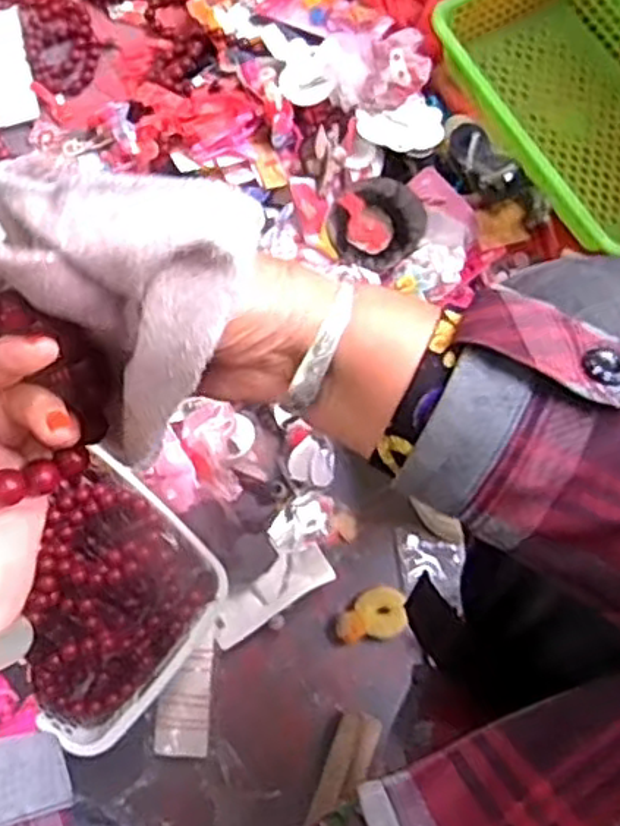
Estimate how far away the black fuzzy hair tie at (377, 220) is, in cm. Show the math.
Endpoints: (328, 222), (427, 222)
Real size ≈ 9.8 cm
Apparent size = 427 - 328 = 99 px
Focal length ≈ 840 px
Depth = focal length · real size / apparent size = 840 · 9.8 / 99 = 83.2 cm
